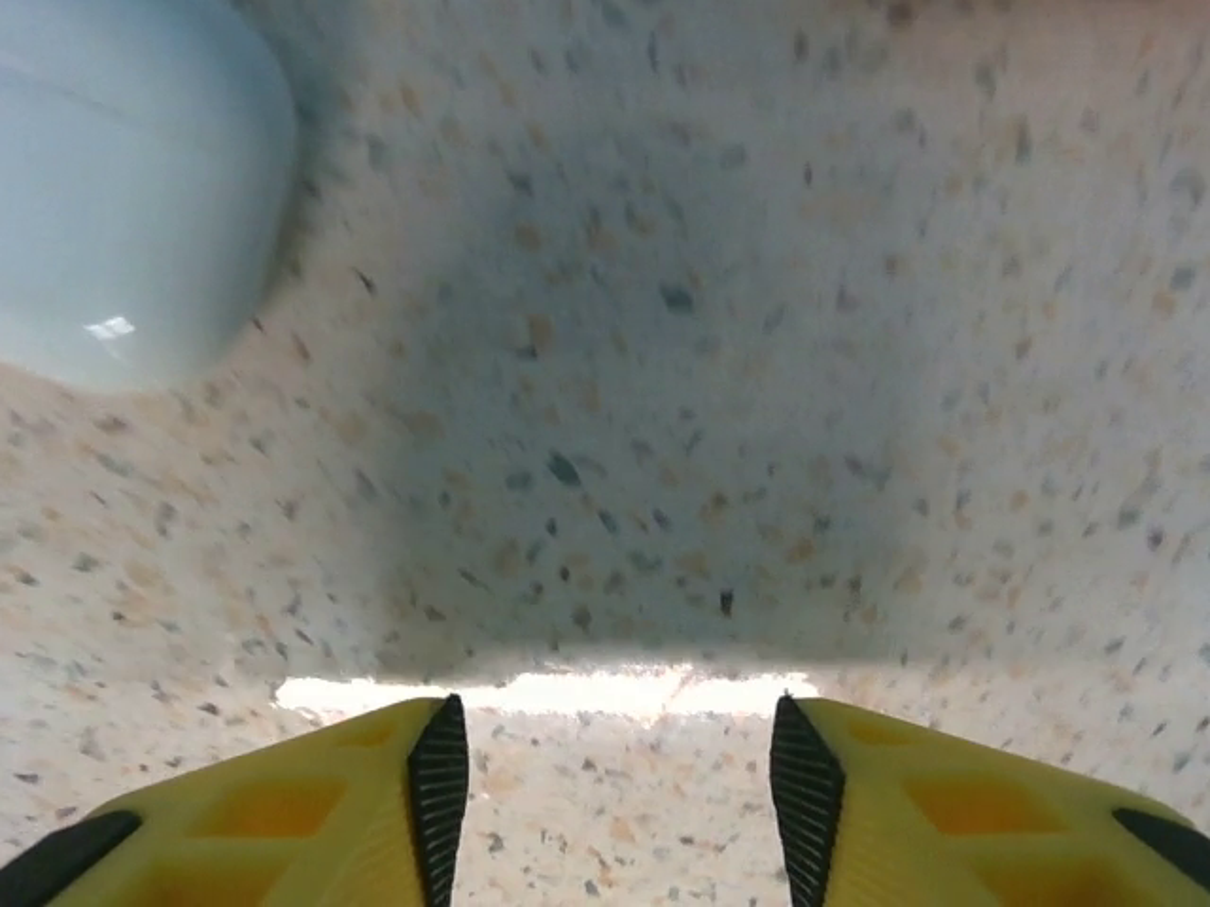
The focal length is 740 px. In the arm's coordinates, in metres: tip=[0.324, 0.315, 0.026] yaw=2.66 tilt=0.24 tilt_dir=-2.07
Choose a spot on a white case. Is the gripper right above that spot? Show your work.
White case: at (133, 169)
Where the gripper would land: (617, 682)
Gap right in the picture ≈ -0.051 m
Gap up in the picture ≈ 0.067 m
Picture right, in the arm's axes = (cos(yaw), sin(yaw)) = (cos(2.66), sin(2.66)) = (-0.886, 0.463)
Picture up, in the arm's axes = (-sin(yaw), cos(yaw)) = (-0.463, -0.886)
Move = gap right × picture right + gap up × picture up = -0.051 × (-0.886, 0.463) + 0.067 × (-0.463, -0.886) = (0.014, -0.083) m
New position = tip + move = (0.324, 0.315) + (0.014, -0.083) = (0.338, 0.232) m
Distance to move = √(0.014² + (-0.083)²) = 0.084 m
Lined up (within 0.02 m)? 0.084 ≥ 0.02, so no
